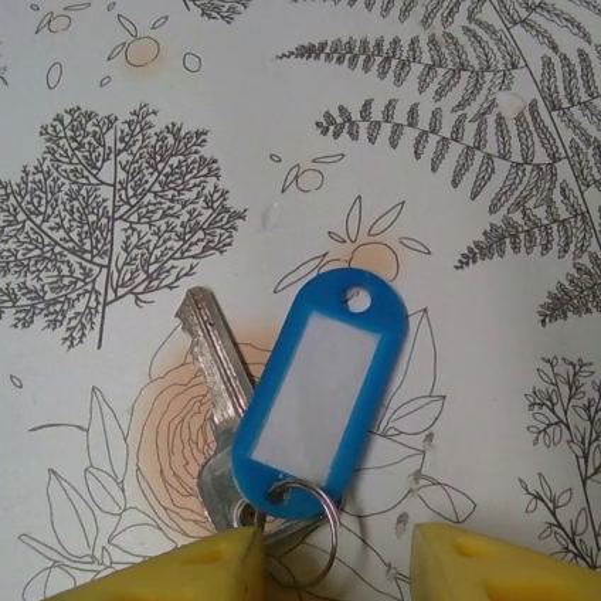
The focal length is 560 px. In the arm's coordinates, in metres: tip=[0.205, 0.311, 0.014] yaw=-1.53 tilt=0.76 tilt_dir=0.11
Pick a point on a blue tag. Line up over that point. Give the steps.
Blue tag: pixel (322, 387)
Spot straight below the gripper: (341, 549)
Offset right in the picture ≈ -0.003 m
Offset up in the picture ≈ 0.029 m
Picture right, in the arm's axes = (cos(yaw), sin(yaw)) = (cos(-1.53), sin(-1.53)) = (0.041, -0.999)
Picture up, in the arm's axes = (-sin(yaw), cos(yaw)) = (0.999, 0.041)
Move = offset right × picture right + offset up × picture up = -0.003 × (0.041, -0.999) + 0.029 × (0.999, 0.041) = (0.029, 0.004) m
New position = tip + move = (0.205, 0.311) + (0.029, 0.004) = (0.234, 0.315) m
Length of the move = √(0.029² + 0.004²) = 0.029 m
Already lined up (within 0.02 m)? 0.029 ≥ 0.02, so no
